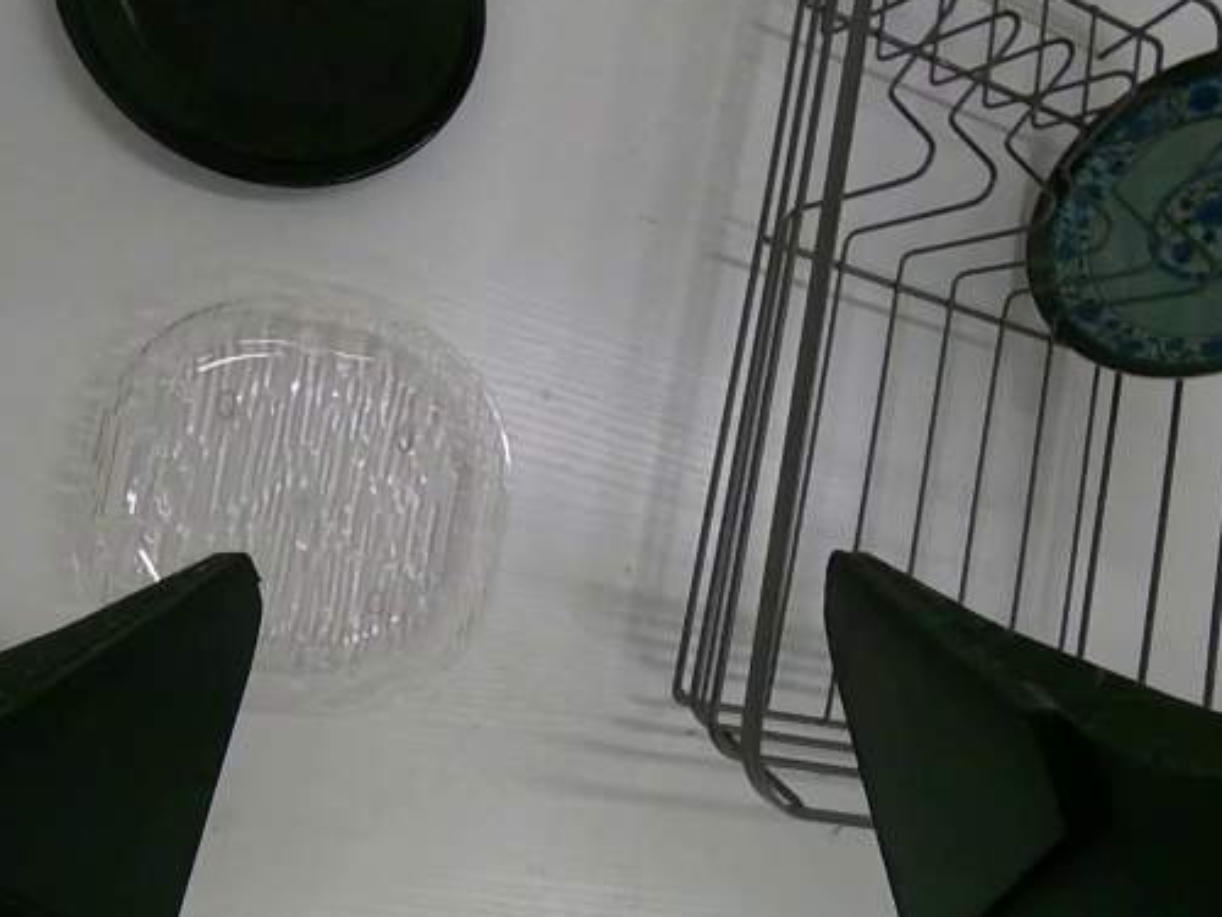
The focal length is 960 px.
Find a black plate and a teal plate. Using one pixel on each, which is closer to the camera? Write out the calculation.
Black plate: at (279, 20), depth ≈ 34.5 cm
Teal plate: at (1186, 245), depth ≈ 41.0 cm
Comparison: 34.5 < 41.0
Closer: black plate
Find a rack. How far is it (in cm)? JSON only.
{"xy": [1093, 504], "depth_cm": 47.2}
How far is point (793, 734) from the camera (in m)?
0.41
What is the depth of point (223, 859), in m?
0.34
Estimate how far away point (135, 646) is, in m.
0.11
